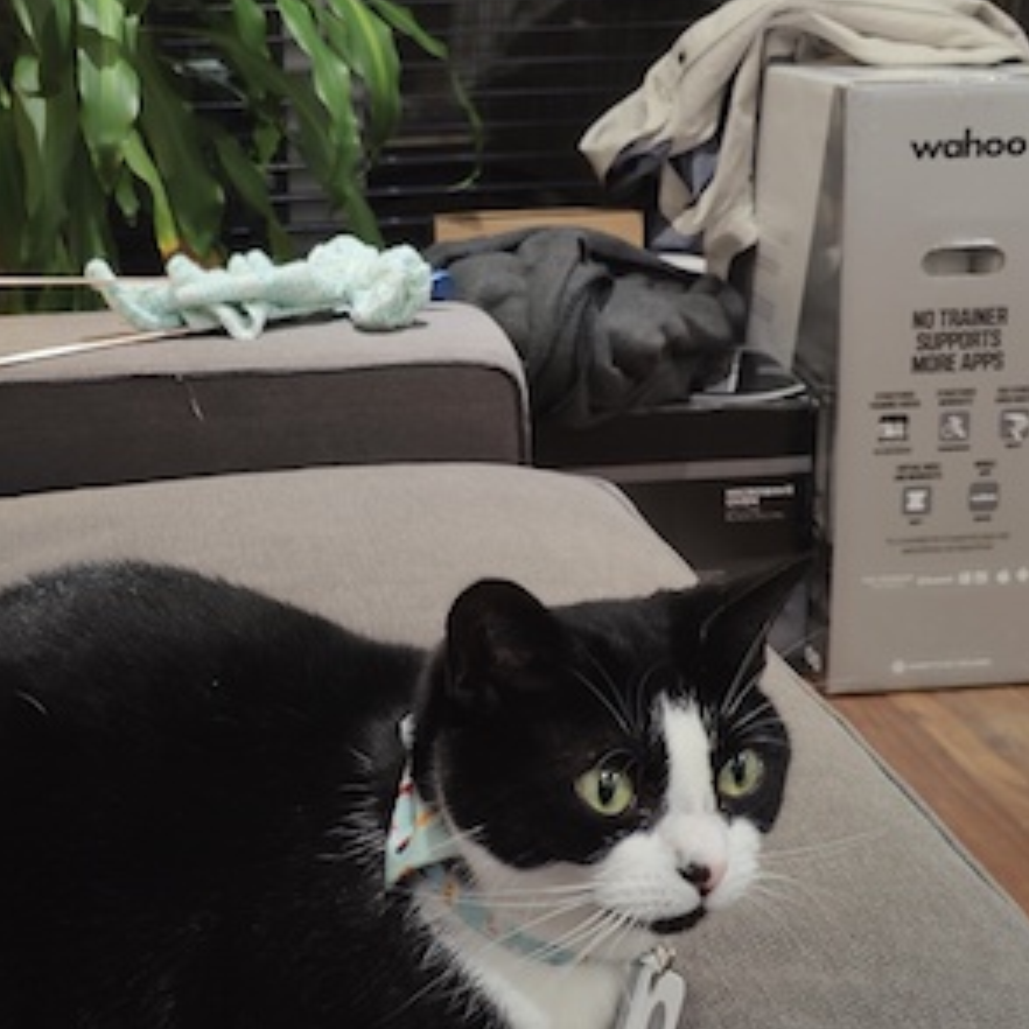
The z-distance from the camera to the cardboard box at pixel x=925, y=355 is 2.17 m.
